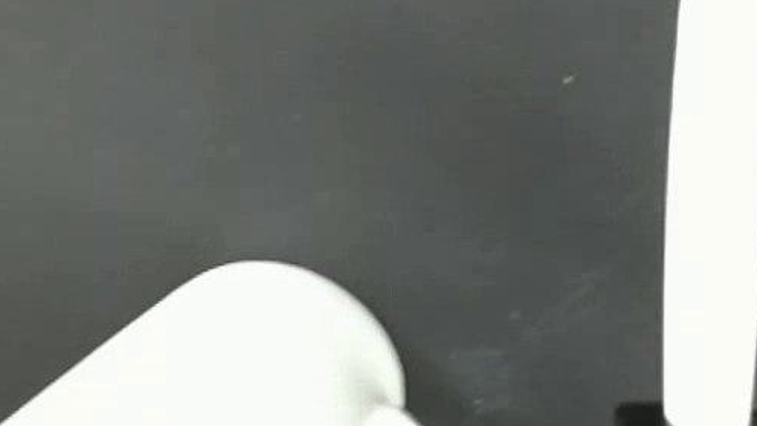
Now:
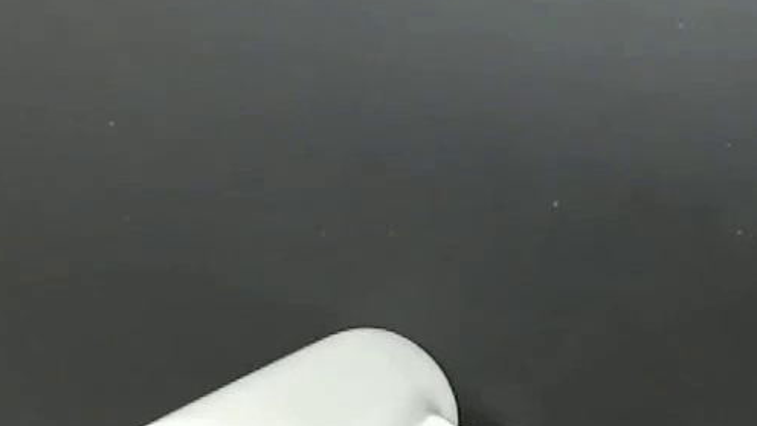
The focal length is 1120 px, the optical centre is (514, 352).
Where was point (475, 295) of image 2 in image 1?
[441, 215]
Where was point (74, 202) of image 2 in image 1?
out of view
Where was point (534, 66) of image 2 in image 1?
out of view
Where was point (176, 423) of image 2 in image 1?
out of view
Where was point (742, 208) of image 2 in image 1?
out of view
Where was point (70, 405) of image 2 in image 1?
out of view
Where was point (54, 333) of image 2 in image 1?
out of view
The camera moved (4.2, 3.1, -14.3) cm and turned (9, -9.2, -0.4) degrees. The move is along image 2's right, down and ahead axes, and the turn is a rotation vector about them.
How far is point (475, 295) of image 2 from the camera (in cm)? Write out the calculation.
Same point in image 1: (441, 215)
Lens distortion: small
Corrected for the turn = (441, 215) rotated by (-9, 9.2, 0.4) degrees = (622, 392)
Disparity in x = 622 - 475 = 147 px
Pixels from centre = 622 - 514 = 108 px
Depth = (focal length * move right - pixels from centre * move ahead) / disparity = (1120 * 4.2 - 108 * (-14.3)) / 147 = (4704 - (-1544.4)) / 147 = 6248.4 / 147 = 42.5 cm
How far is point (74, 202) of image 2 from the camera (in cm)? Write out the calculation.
Same point in image 1: out of view, so can't triangulate
Estimated depth: about 45.9 cm
